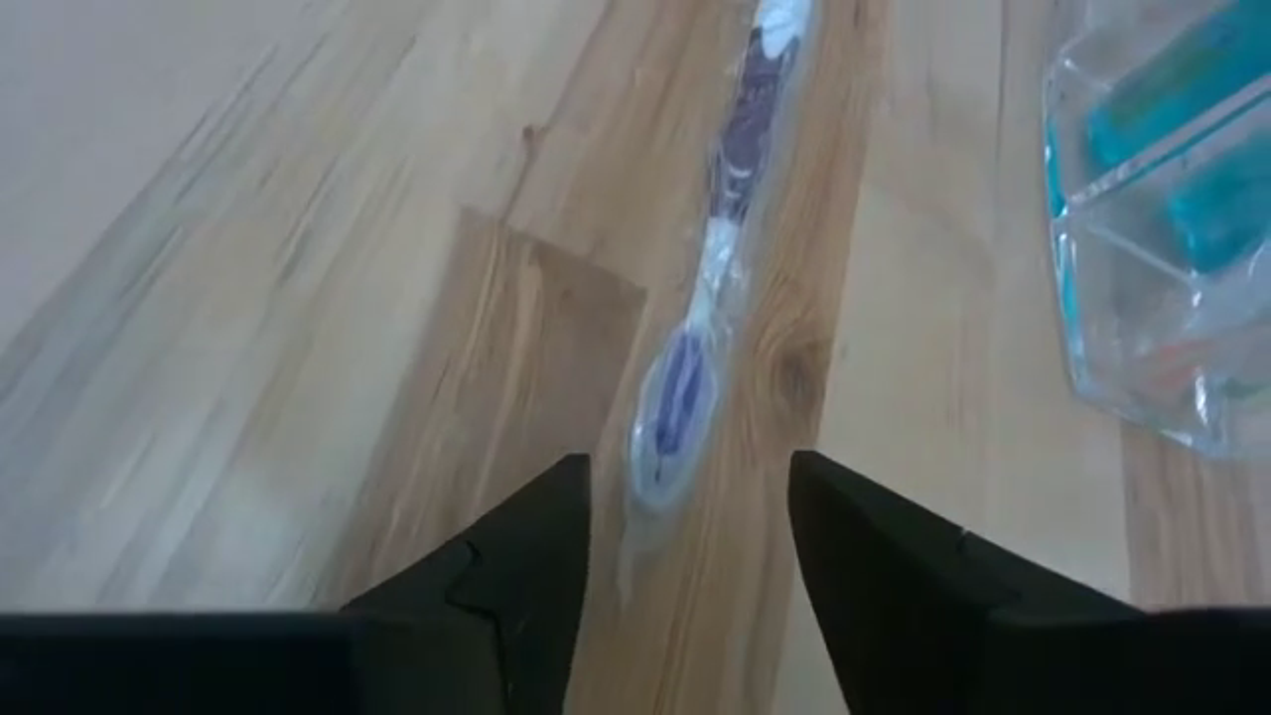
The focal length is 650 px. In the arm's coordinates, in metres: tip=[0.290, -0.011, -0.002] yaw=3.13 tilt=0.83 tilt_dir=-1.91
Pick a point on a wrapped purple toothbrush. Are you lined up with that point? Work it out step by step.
Wrapped purple toothbrush: at (694, 340)
Spot straight below the gripper: (672, 491)
Offset right in the picture: about 0.005 m
Offset up in the picture: about 0.031 m
Picture right, in the arm's axes = (cos(yaw), sin(yaw)) = (cos(3.13), sin(3.13)) = (-1.000, 0.012)
Picture up, in the arm's axes = (-sin(yaw), cos(yaw)) = (-0.012, -1.000)
Move = offset right * picture right + offset up * picture up = 0.005 * (-1.000, 0.012) + 0.031 * (-0.012, -1.000) = (-0.005, -0.031) m
New position = tip + move = (0.290, -0.011) + (-0.005, -0.031) = (0.285, -0.042) m
Distance to move = sqrt((-0.005)^2 + (-0.031)^2) = 0.031 m
Lined up (within 0.02 m)? 0.031 >= 0.02, so no
